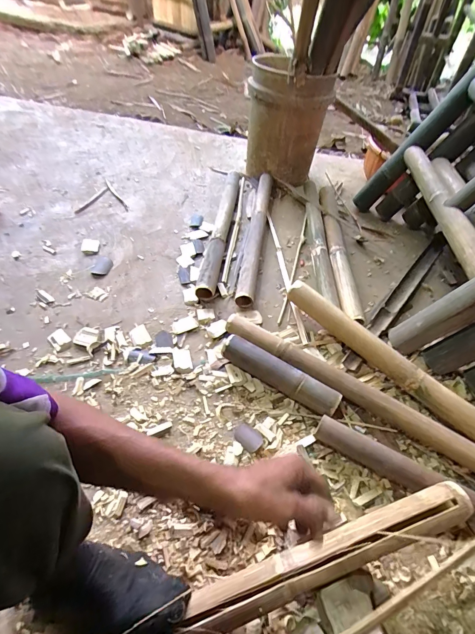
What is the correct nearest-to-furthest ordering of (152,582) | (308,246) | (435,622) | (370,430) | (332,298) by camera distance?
1. (152,582)
2. (435,622)
3. (370,430)
4. (332,298)
5. (308,246)

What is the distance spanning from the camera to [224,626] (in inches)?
16.65

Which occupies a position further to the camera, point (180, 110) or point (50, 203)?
point (180, 110)

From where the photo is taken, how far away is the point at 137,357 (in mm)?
739

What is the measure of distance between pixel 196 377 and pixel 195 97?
215.0cm

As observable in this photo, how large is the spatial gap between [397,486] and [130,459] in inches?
20.55

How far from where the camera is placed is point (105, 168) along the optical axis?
4.134ft

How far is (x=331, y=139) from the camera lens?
207.0 cm

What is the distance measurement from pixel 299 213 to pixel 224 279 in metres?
0.445

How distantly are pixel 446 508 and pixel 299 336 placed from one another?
43.0 cm

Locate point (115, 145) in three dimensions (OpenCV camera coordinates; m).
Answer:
(-0.503, -0.705, 1.354)

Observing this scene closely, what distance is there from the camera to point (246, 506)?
0.334 metres

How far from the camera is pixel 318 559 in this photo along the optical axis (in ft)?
1.510

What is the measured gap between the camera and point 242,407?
2.248 feet

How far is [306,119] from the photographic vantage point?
1.078m

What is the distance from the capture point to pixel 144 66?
2.182 m

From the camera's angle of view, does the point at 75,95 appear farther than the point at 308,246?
Yes

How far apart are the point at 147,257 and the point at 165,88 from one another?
1.817m

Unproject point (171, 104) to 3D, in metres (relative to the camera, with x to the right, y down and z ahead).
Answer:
(-0.406, -1.301, 2.022)

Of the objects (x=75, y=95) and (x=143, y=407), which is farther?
(x=75, y=95)

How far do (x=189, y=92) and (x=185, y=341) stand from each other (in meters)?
2.001

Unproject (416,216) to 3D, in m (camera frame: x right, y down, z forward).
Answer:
(0.604, -0.339, 1.115)

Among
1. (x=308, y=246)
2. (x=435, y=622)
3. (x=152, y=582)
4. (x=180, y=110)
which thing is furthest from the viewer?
(x=180, y=110)
